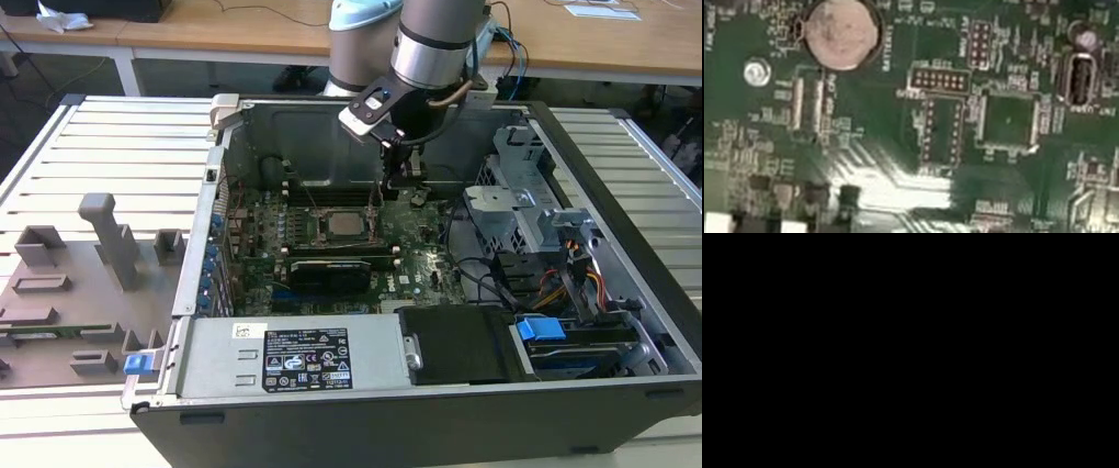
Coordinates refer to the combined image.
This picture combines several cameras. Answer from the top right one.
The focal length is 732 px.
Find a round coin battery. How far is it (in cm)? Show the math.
Pixel: (844, 32)
Opposite edges: (810, 54), (875, 7)
Size in the image = √((875 − 810)² + (54 − 7)²) = 80 px
True size ≈ 2.2 cm
Distance from the camera = focal length × true size ÷ size in the image = 732 × 2.2 ÷ 80 = 20.1 cm
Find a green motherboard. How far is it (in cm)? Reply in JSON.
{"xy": [1005, 123], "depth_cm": 20.7}
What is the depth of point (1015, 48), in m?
0.205
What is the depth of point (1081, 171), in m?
0.208
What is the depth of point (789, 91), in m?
0.207
